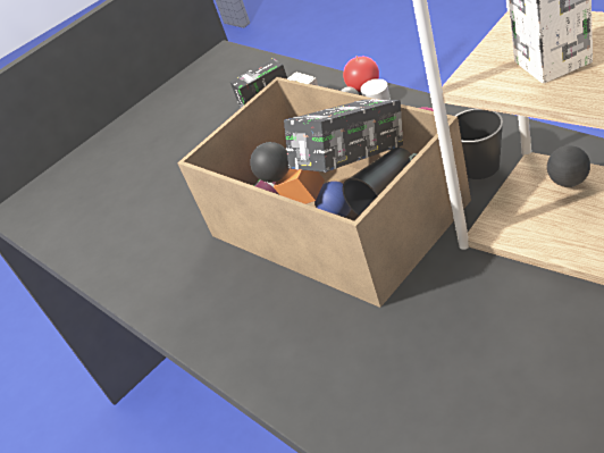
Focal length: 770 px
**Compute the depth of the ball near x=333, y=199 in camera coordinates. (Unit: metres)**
1.29 meters

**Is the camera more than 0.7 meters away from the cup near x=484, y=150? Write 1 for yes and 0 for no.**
1

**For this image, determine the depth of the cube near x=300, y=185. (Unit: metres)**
1.27 meters

